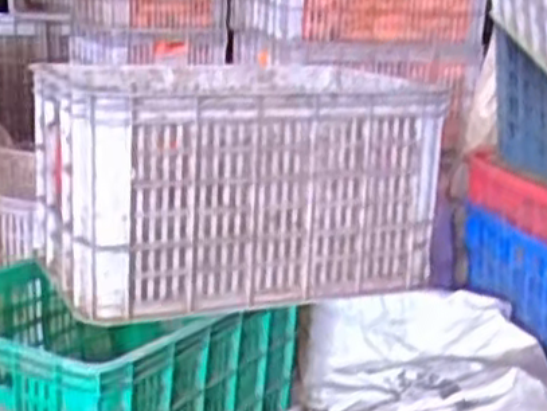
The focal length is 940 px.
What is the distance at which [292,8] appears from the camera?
2.060 metres

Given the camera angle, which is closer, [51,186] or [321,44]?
[51,186]

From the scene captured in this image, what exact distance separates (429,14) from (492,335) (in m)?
0.871

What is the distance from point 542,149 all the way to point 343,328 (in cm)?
46.0

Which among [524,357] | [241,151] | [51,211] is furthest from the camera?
[524,357]

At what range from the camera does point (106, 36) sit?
2407 mm

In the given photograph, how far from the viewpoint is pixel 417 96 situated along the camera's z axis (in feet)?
4.061

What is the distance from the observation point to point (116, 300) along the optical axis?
3.733 feet

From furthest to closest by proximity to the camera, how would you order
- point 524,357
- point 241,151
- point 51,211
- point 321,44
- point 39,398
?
point 321,44
point 524,357
point 51,211
point 241,151
point 39,398

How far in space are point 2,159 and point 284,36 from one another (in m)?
0.675

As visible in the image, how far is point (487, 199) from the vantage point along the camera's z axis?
1.674m

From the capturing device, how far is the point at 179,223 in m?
1.145

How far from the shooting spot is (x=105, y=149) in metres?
1.085

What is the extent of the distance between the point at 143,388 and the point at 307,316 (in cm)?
42.6

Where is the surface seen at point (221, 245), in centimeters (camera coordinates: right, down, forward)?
(-6.6, 4.9, 117.9)

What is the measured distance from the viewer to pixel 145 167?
3.615 ft

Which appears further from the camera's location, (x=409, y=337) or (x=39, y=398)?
(x=409, y=337)

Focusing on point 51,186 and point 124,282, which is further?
point 51,186

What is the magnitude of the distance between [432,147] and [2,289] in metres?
0.624

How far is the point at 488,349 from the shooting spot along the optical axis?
1495mm

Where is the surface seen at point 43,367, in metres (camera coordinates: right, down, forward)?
(-0.253, 0.178, 1.035)

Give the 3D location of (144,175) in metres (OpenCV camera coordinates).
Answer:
(-0.152, -0.036, 1.104)

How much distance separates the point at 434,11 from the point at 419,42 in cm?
7.7
